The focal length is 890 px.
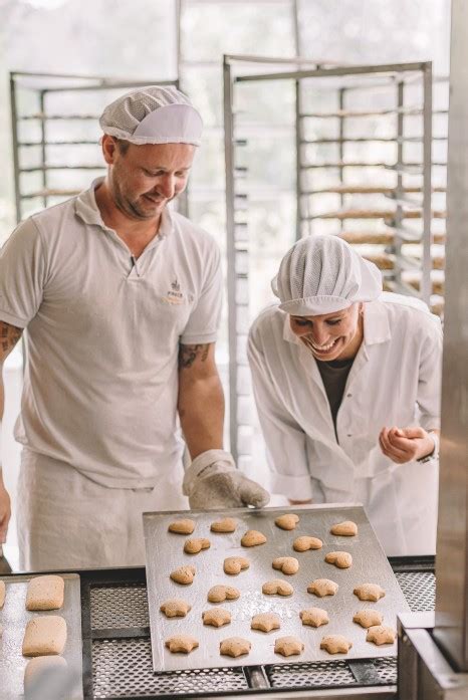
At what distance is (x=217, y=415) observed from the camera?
2557 millimetres

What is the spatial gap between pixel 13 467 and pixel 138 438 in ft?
8.74

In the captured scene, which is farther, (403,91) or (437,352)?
(403,91)

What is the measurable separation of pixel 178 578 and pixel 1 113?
417 centimetres

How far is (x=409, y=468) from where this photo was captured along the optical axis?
253 centimetres

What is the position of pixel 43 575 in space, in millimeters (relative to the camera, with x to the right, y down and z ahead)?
(-370, 439, 1730)

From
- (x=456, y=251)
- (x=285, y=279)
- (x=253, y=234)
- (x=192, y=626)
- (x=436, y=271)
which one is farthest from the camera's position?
(x=253, y=234)

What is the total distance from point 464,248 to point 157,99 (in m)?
1.37

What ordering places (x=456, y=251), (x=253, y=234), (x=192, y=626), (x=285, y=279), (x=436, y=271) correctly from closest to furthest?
(x=456, y=251)
(x=192, y=626)
(x=285, y=279)
(x=436, y=271)
(x=253, y=234)

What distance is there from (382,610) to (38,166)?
303 centimetres

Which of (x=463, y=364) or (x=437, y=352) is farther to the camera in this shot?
(x=437, y=352)

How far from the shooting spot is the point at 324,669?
4.90 feet

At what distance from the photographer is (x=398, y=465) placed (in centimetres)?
251

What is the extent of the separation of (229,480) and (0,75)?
3807mm

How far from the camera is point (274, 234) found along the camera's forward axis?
547 cm

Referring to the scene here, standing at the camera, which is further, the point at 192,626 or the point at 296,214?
the point at 296,214

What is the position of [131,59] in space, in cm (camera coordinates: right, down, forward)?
(-61, -171, 524)

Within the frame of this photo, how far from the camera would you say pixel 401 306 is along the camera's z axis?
7.98 ft

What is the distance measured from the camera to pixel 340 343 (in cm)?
225

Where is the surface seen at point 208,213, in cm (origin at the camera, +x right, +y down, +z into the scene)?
(-16, -84, 551)

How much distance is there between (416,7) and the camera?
5.38 metres

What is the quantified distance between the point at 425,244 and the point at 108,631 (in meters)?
2.12

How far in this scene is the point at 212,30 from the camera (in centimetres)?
527
